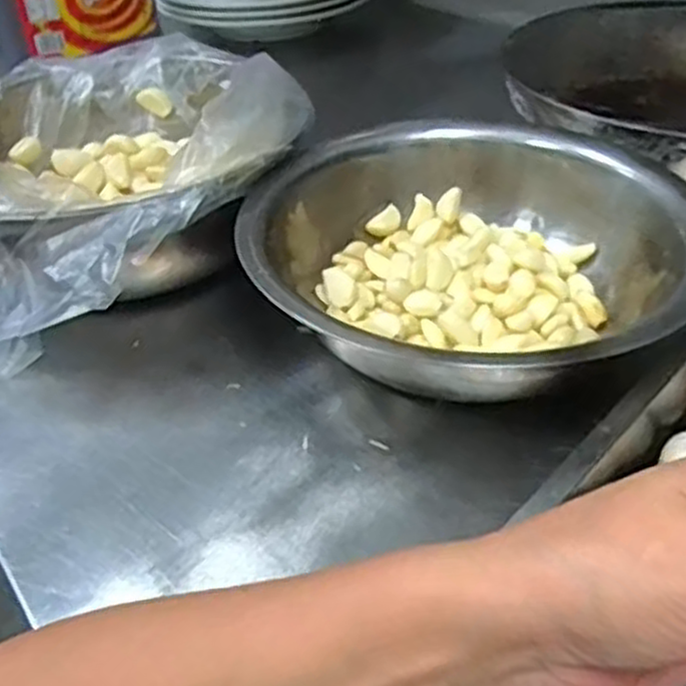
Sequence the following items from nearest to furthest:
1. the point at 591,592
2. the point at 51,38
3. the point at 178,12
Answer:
the point at 591,592
the point at 51,38
the point at 178,12

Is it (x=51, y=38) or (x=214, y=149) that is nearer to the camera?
(x=214, y=149)

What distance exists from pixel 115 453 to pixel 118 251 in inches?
4.71

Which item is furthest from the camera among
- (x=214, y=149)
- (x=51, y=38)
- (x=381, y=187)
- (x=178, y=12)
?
(x=178, y=12)

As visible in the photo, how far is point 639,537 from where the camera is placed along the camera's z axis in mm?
223

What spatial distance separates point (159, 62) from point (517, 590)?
0.575 m

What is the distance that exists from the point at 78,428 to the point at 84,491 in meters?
0.052

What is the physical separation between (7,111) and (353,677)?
579 millimetres

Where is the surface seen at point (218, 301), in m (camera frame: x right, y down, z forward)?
(-0.093, -0.031, 0.584)

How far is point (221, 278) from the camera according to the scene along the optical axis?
593mm

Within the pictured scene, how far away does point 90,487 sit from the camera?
44.5 centimetres

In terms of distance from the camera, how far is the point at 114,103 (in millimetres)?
658

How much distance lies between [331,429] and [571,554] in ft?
0.818

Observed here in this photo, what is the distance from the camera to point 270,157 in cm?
53.0

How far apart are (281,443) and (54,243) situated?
0.612 ft

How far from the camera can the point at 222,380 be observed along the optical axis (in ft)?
1.653

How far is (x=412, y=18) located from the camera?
3.464ft

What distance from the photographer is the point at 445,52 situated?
1110mm

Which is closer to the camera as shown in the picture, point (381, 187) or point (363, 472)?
point (363, 472)

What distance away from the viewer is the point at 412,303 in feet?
1.685

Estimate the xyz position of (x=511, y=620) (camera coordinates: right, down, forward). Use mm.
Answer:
(48, 79, 235)

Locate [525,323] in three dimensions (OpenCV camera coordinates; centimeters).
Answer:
(11.5, -1.3, 50.7)

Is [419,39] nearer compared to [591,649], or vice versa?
[591,649]
